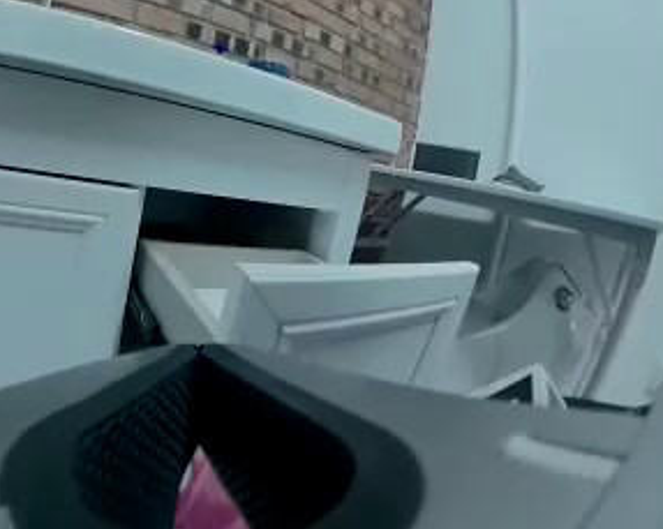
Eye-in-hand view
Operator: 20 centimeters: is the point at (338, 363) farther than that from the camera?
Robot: Yep.
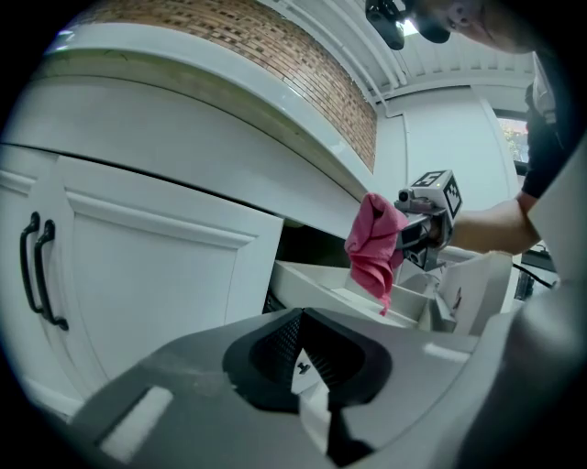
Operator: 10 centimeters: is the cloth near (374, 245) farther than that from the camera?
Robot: Yep.
